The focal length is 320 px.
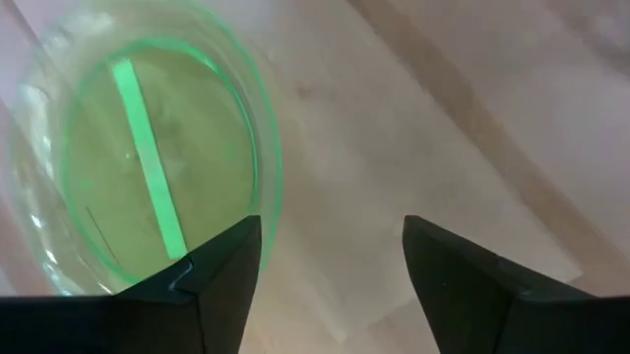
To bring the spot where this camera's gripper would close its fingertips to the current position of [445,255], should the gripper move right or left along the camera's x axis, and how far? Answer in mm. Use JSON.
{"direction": "right", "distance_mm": 22}

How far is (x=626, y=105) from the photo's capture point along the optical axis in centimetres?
9.7

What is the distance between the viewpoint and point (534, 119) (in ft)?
0.343

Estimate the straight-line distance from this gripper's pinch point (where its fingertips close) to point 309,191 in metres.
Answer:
0.028

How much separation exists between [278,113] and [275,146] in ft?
0.043

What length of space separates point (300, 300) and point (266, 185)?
0.051m

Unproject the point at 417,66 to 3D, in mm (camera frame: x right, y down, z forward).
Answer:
(37, -38, 112)

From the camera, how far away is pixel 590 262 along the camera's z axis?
103 mm

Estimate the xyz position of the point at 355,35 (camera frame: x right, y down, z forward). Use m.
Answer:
(0.016, -0.051, 0.117)

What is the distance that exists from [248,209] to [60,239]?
12.1 cm

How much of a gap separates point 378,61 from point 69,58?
0.524 ft

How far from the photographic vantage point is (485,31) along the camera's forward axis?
104 millimetres

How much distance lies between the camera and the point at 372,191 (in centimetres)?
12.4

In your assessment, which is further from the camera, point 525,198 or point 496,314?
point 525,198

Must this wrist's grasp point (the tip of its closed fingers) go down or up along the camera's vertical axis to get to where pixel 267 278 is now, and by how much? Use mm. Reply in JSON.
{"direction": "down", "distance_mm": 27}

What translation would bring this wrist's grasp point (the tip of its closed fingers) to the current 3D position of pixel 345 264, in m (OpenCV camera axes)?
(0.002, 0.018, 0.021)

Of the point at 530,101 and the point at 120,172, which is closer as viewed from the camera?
the point at 530,101

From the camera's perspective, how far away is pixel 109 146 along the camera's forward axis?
6.28 inches

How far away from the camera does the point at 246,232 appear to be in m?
0.089

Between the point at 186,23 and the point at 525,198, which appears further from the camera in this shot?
the point at 186,23

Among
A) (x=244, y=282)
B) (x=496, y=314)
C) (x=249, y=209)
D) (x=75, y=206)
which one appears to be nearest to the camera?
(x=496, y=314)

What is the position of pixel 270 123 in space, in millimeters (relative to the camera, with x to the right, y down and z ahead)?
(-18, -21, 132)

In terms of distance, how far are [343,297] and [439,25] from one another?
108 mm

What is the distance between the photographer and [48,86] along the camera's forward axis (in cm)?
17.2

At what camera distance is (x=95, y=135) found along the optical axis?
162 mm

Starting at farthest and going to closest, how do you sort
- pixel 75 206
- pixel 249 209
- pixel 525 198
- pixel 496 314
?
pixel 75 206 → pixel 249 209 → pixel 525 198 → pixel 496 314

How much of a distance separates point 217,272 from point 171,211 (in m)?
0.096
